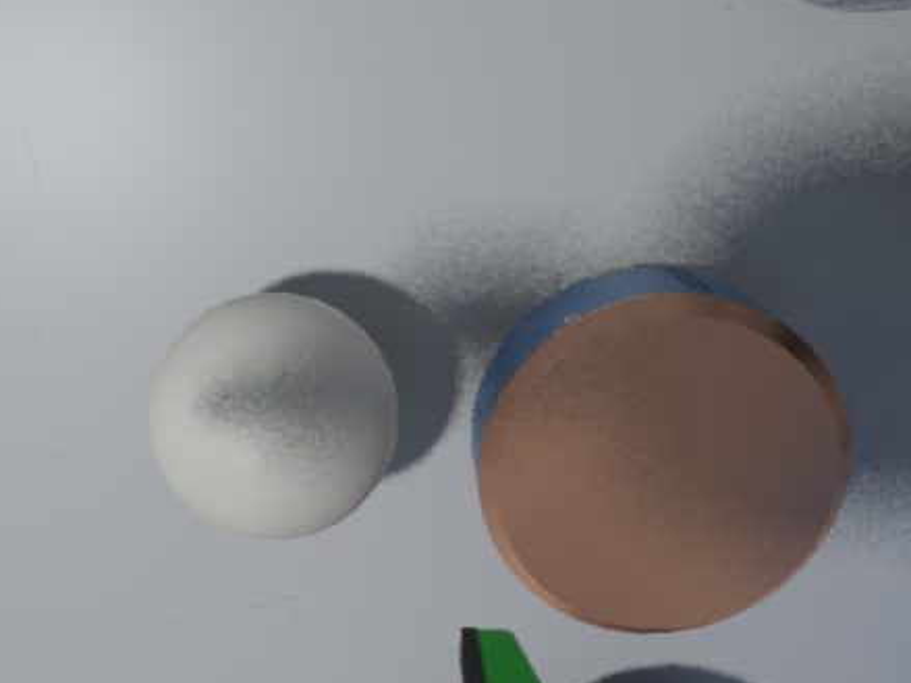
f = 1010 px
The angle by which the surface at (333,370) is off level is 52°.
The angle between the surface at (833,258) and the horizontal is 0°.
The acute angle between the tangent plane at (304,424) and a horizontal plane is 24°.
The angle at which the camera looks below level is 74°.
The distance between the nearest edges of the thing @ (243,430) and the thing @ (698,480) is 1.9 centimetres.
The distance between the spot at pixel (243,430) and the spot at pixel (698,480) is 10.3 centimetres.
